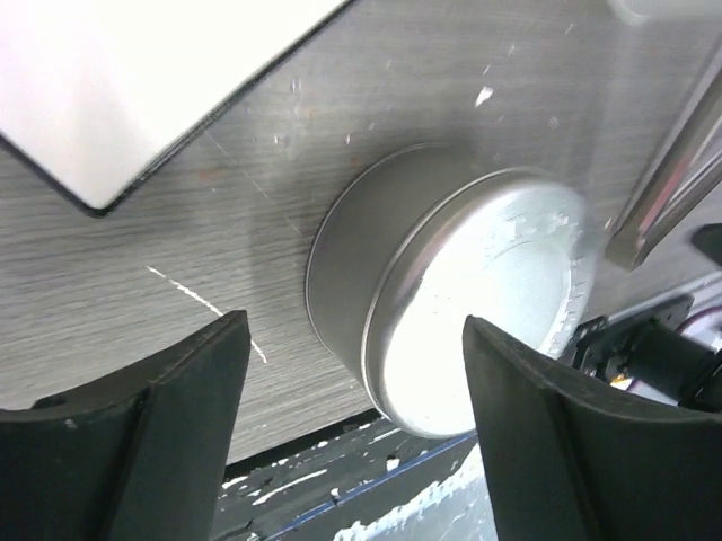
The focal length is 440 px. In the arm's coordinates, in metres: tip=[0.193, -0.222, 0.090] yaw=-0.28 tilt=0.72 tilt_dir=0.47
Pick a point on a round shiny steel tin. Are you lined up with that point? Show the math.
Round shiny steel tin: at (437, 237)
Spot straight below the gripper: (273, 255)
Gap right in the picture ≈ 0.040 m
Gap up in the picture ≈ 0.022 m
Picture right, in the arm's axes = (cos(yaw), sin(yaw)) = (cos(-0.28), sin(-0.28)) = (0.961, -0.276)
Picture up, in the arm's axes = (-sin(yaw), cos(yaw)) = (0.276, 0.961)
Move = gap right × picture right + gap up × picture up = 0.040 × (0.961, -0.276) + 0.022 × (0.276, 0.961) = (0.045, 0.010) m
Target = tip + move = (0.193, -0.222) + (0.045, 0.010) = (0.238, -0.212) m
Length of the move = √(0.045² + 0.010²) = 0.046 m
Lined up (within 0.02 m)? 0.046 ≥ 0.02, so no
